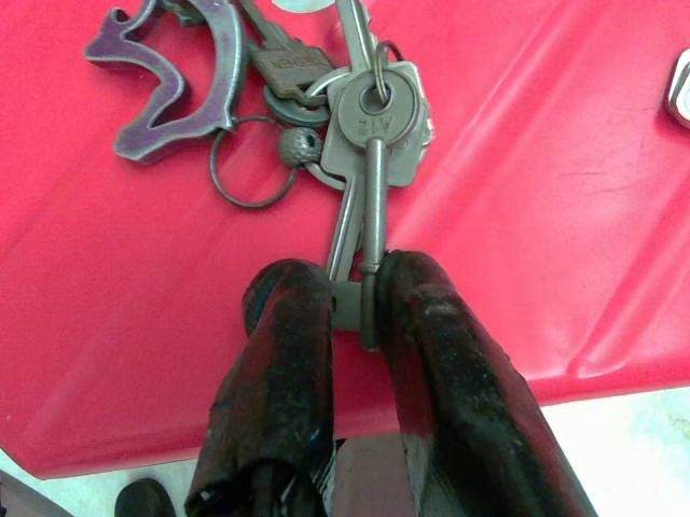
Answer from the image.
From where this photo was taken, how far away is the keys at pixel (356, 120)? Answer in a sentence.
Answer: The z-distance from the camera to the keys at pixel (356, 120) is 10.6 cm.
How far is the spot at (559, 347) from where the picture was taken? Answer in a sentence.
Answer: The photo places the spot at (559, 347) at a depth of 9.8 cm.
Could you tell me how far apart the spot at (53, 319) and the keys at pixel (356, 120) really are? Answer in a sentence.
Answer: The real-world distance between the spot at (53, 319) and the keys at pixel (356, 120) is approximately 9.2 cm.
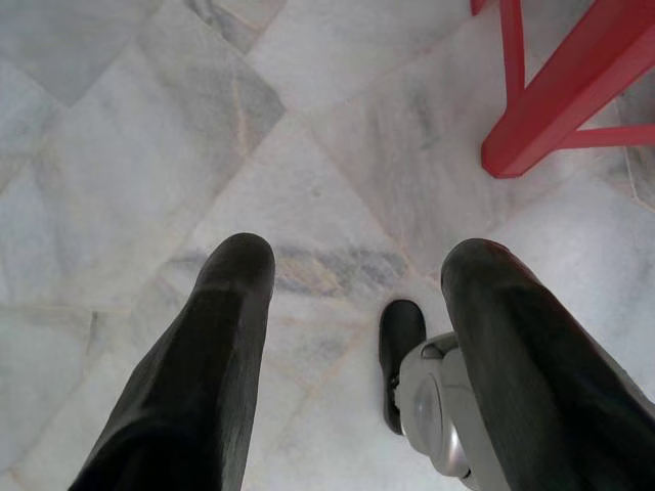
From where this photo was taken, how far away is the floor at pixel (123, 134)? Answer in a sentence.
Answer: The z-distance from the camera to the floor at pixel (123, 134) is 75.0 cm.
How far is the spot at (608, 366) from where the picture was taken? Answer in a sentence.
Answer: The photo places the spot at (608, 366) at a depth of 6.5 cm.
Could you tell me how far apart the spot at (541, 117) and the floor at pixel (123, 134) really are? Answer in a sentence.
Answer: The real-world distance between the spot at (541, 117) and the floor at pixel (123, 134) is approximately 68.0 cm.
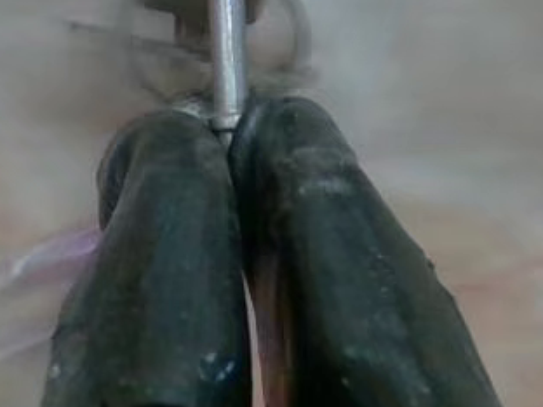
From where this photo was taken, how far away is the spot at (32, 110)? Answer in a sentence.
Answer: The z-distance from the camera to the spot at (32, 110) is 15.1 cm.
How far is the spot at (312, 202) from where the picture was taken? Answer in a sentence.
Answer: The photo places the spot at (312, 202) at a depth of 6.8 cm.
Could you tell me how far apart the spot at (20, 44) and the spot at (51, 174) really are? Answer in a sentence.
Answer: The real-world distance between the spot at (20, 44) and the spot at (51, 174) is approximately 3.5 cm.
